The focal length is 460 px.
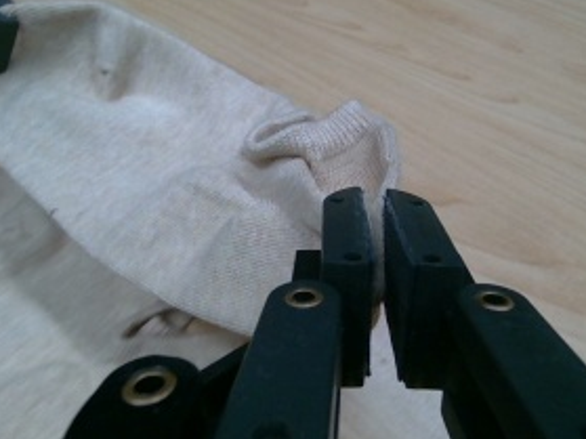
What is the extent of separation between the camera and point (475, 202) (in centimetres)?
20.9

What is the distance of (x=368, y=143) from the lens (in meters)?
0.141

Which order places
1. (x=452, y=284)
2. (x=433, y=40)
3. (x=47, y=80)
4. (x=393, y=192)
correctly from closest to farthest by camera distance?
(x=452, y=284), (x=393, y=192), (x=47, y=80), (x=433, y=40)

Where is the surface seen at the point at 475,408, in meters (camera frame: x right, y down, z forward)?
(0.026, 0.027, 0.064)

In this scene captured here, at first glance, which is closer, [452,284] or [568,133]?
[452,284]

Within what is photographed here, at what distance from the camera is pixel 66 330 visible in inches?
6.45

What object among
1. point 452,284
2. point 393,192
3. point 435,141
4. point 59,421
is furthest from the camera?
point 435,141

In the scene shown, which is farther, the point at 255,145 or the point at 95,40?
the point at 95,40

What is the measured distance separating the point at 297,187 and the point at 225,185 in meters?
0.021

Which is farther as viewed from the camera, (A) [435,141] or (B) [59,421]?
(A) [435,141]

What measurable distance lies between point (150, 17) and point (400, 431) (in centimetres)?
29.5

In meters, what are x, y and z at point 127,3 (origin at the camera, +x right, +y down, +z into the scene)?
(-0.116, -0.152, 0.328)

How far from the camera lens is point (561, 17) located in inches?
13.09

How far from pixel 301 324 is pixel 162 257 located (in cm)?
6.6

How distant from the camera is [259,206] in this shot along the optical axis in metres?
0.124

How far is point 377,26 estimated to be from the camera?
0.315 m

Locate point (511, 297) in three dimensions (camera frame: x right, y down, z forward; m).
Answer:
(0.035, 0.012, 0.070)

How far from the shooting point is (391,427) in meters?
0.147

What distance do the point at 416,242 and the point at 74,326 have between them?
5.21 inches

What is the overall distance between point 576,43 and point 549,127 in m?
0.113

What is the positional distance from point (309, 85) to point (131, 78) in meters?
0.118

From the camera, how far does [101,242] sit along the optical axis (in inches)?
5.02

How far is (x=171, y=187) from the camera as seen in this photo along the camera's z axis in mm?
135
